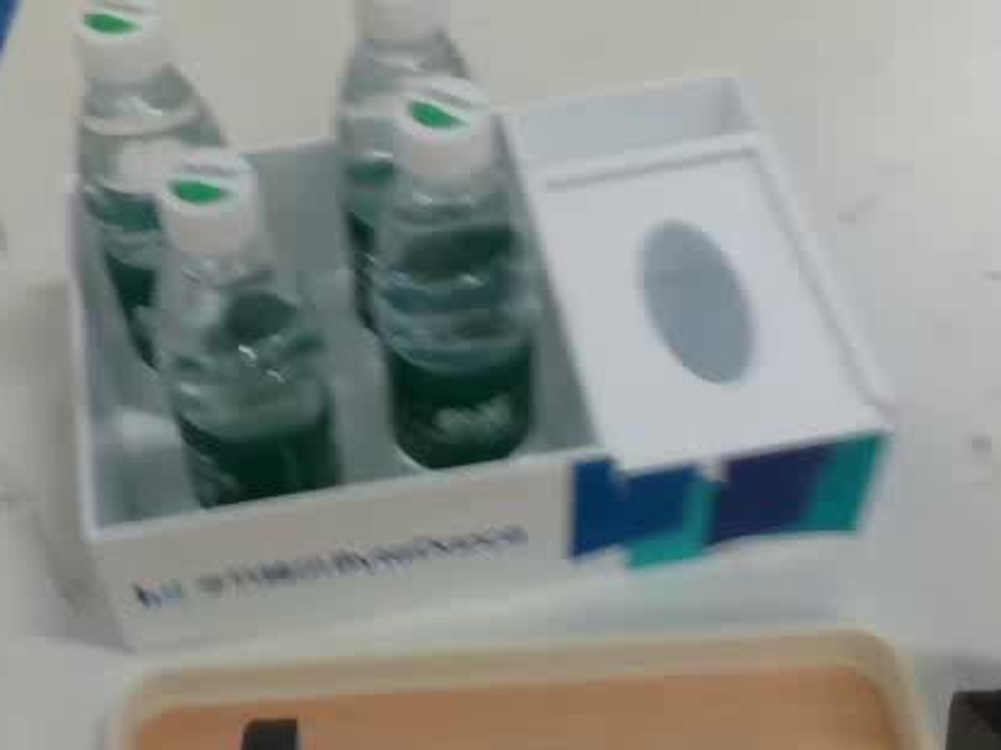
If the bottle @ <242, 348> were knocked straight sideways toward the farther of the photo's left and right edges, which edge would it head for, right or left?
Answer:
Right
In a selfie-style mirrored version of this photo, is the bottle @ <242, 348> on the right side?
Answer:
Yes
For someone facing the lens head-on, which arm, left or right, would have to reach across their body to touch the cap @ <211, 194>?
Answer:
Left
